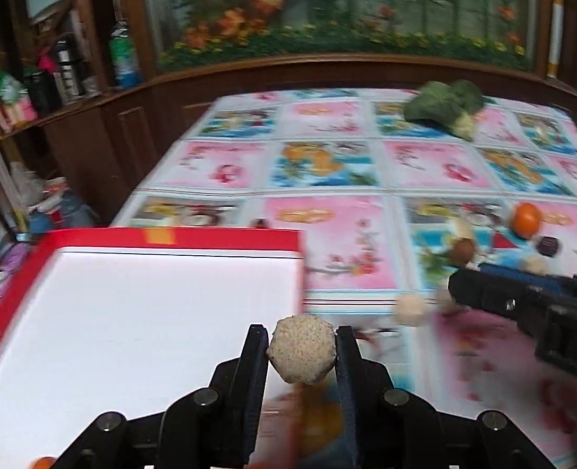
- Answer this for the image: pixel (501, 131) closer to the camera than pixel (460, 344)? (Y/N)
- N
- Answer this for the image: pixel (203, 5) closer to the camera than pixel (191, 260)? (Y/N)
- N
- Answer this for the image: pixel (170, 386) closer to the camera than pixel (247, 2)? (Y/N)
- Y
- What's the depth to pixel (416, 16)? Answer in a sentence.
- The depth is 108.2 cm.
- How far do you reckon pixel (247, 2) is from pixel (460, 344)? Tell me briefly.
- Around 138.1 cm.
